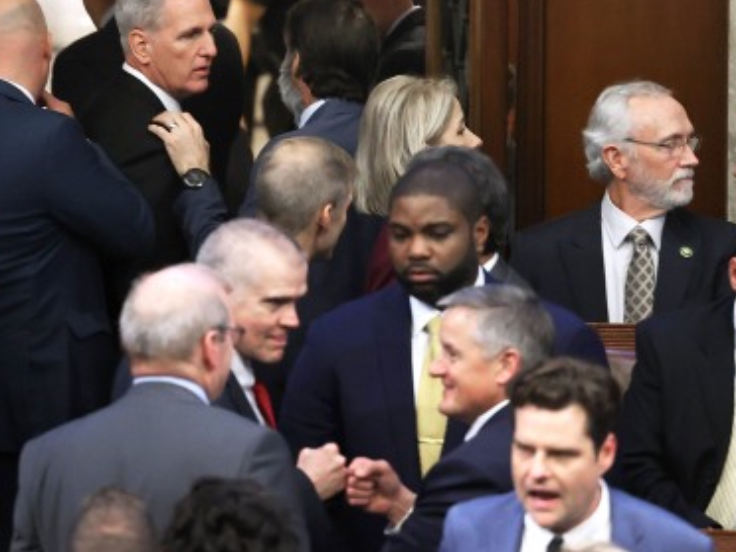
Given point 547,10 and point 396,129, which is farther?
point 547,10

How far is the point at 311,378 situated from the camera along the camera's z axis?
48.4 feet

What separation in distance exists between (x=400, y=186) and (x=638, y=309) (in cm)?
227

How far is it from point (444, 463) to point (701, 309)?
79.9 inches

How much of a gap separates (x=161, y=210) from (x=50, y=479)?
436 centimetres

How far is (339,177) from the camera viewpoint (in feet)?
51.8

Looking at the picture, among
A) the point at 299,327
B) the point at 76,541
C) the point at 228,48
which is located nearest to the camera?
the point at 76,541

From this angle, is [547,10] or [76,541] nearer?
[76,541]

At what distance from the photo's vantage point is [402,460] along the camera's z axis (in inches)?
573

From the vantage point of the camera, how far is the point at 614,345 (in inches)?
633

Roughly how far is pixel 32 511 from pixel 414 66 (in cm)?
844

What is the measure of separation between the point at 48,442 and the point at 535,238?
4320 mm

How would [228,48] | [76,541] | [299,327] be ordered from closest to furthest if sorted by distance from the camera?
[76,541] → [299,327] → [228,48]

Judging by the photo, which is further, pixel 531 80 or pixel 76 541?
pixel 531 80

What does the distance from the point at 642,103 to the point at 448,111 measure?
932mm

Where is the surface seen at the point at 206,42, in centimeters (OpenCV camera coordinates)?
(-46, -66, 1751)

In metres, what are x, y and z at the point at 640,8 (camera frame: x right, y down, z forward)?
(0.87, -0.85, 19.69)

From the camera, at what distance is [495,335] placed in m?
13.4

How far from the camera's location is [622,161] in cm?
1724

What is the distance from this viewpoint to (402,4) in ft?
70.3

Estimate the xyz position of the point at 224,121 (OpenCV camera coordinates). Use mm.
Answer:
(-445, -479, 19164)

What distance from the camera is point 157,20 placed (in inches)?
687

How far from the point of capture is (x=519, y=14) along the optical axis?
19.9 meters
